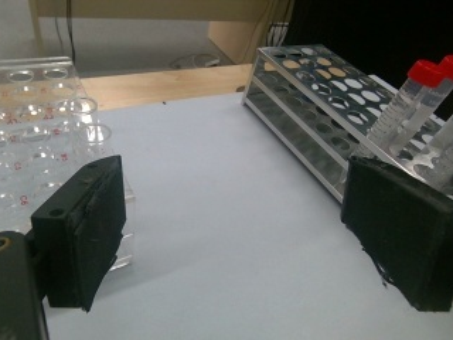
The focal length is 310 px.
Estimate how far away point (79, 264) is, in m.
0.066
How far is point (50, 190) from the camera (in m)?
0.159
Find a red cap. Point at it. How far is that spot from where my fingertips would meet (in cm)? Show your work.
Where the fingertips would meet: at (228, 190), depth ≈ 11.4 cm
Red cap: at (426, 74), depth ≈ 21.0 cm
Ahead = object depth - fingertip depth = 21.0 - 11.4 = 9.6 cm
Right of the fingertips ≈ 14.5 cm
Down from the fingertips ≈ -7.3 cm
Total distance = sqrt(ahead^2 + right^2 + down^2) = sqrt(9.6^2 + 14.5^2 + (-7.3)^2) = 18.9 cm
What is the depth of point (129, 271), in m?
0.209
